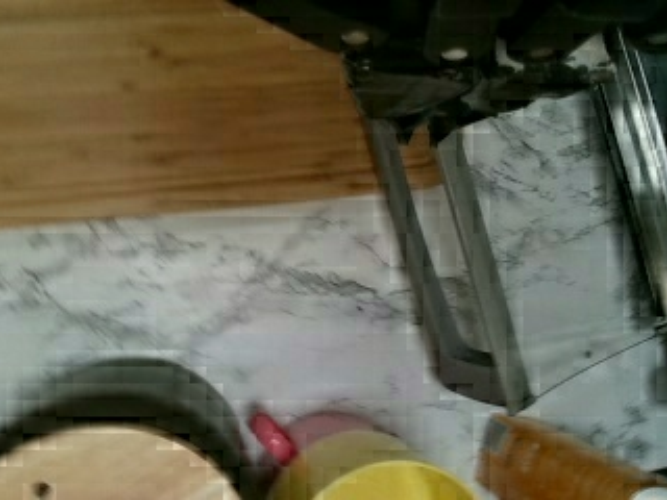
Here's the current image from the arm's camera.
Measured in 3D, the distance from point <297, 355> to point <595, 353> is 24 cm.
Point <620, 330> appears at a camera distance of 52 cm.
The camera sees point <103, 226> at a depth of 43 cm.
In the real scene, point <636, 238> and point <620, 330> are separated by 7 cm, point to point.
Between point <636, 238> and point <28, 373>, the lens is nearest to point <28, 373>.
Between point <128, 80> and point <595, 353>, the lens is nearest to point <128, 80>.
